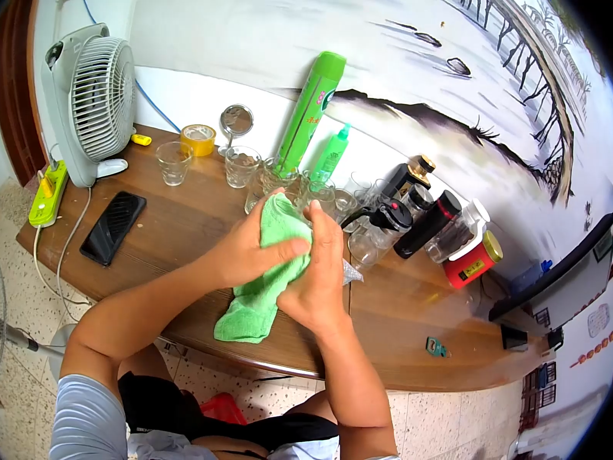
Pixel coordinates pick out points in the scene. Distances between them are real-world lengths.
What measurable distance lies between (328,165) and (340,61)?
25.6cm

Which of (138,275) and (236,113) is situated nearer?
(138,275)

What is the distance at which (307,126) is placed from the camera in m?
0.486

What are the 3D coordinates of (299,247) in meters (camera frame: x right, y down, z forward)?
(-0.008, 0.020, 0.271)

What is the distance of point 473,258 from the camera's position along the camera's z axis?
56.6cm

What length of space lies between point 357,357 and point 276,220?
23.1 cm

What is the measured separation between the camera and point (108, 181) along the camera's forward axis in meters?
0.380

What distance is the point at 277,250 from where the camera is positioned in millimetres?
271

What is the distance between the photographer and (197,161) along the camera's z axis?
21.40 inches

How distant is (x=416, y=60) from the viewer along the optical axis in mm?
375

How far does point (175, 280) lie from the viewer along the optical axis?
0.817 feet

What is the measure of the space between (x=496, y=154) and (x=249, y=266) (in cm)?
71.7

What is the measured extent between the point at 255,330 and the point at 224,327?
0.163 ft

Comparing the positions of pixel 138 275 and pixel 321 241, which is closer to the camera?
pixel 321 241

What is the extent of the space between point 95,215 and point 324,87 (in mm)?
525

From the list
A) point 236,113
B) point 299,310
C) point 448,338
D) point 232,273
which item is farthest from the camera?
point 236,113

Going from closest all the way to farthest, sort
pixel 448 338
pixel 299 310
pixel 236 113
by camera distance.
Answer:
pixel 299 310 → pixel 448 338 → pixel 236 113

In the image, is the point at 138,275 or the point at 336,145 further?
the point at 336,145

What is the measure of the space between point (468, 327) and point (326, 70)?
0.772 m

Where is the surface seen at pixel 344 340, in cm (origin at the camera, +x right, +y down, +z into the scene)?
(5.6, 15.4, 30.3)

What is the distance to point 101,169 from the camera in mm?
351

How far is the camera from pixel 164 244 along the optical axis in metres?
0.371

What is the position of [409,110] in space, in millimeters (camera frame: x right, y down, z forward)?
(251, -283, 472)
